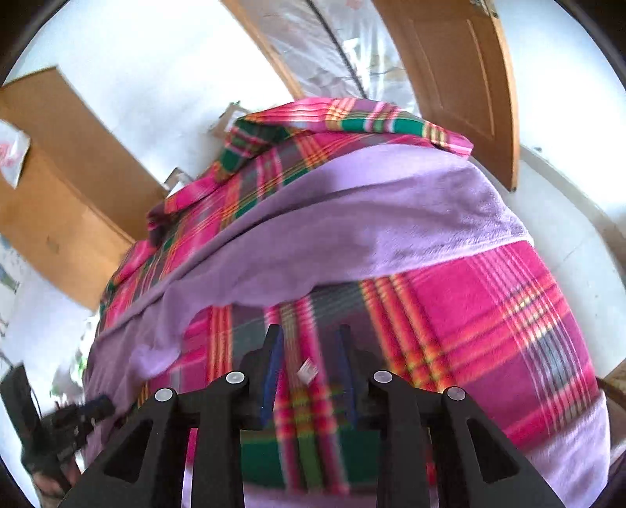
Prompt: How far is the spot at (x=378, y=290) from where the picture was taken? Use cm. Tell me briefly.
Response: Looking through the camera, the spot at (x=378, y=290) is about 14.6 cm away.

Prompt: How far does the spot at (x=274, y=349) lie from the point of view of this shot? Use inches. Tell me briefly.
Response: Relative to the camera, the spot at (x=274, y=349) sits at a depth of 3.8 in.

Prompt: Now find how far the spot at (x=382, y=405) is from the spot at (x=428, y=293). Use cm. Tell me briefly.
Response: Measured in 3D, the distance from the spot at (x=428, y=293) to the spot at (x=382, y=405) is 8.2 cm.

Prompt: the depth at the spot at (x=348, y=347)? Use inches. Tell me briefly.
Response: In this image, the depth of the spot at (x=348, y=347) is roughly 3.7 in.

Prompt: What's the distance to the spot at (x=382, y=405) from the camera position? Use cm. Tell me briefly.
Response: The z-distance from the camera to the spot at (x=382, y=405) is 6.7 cm.

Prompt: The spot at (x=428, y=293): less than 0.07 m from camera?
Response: No

